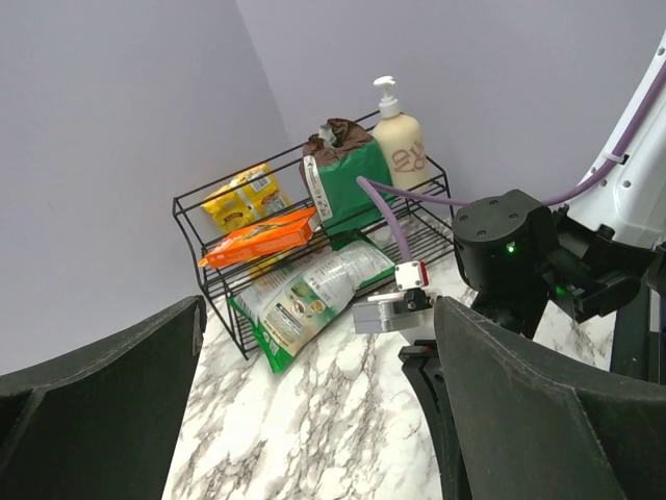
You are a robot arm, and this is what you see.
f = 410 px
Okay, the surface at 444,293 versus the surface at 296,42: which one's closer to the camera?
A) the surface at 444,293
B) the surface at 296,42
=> A
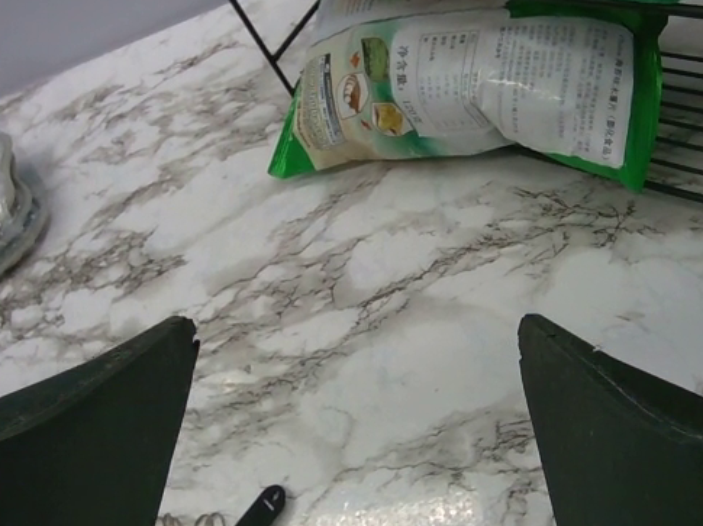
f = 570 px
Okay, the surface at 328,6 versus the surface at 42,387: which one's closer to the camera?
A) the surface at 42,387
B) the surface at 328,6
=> A
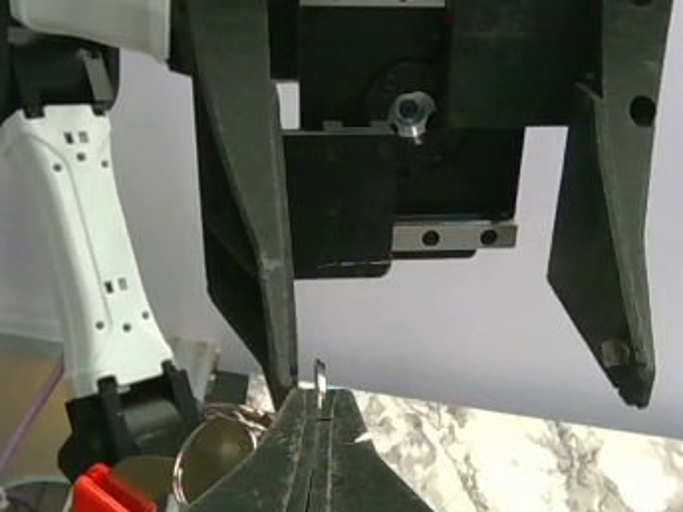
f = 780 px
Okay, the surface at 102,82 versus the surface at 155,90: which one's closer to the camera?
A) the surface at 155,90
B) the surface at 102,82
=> B
